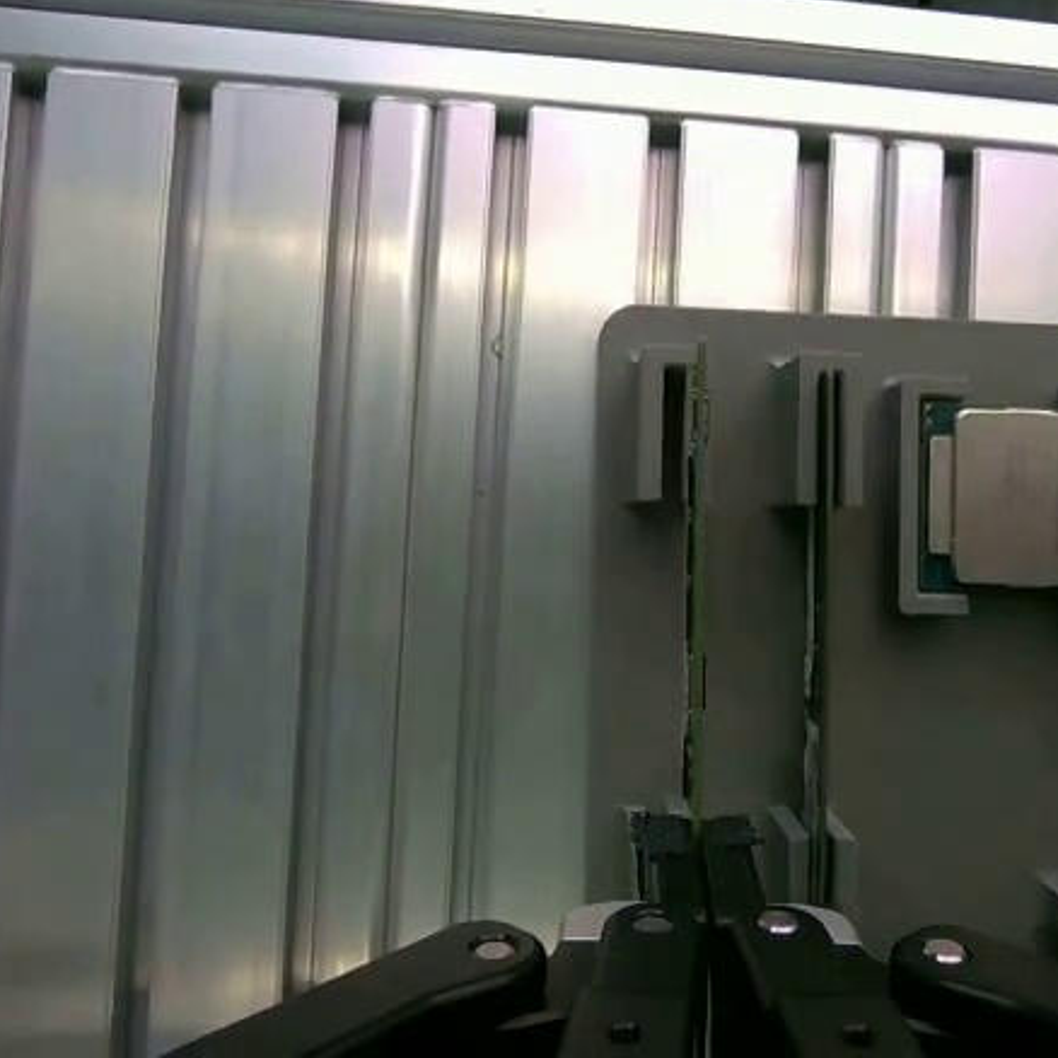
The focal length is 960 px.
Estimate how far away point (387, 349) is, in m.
0.24
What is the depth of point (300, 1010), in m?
0.09
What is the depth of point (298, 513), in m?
0.24
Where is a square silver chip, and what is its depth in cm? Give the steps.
Pixel: (1027, 489)
Edges: (1028, 586), (1032, 412)
Span in pixels = √((1032 − 1028)² + (586 − 412)²) = 174 px
Physical span ≈ 4.2 cm
Depth = focal length × physical span / span in pixels = 960 × 4.2 / 174 = 23.2 cm
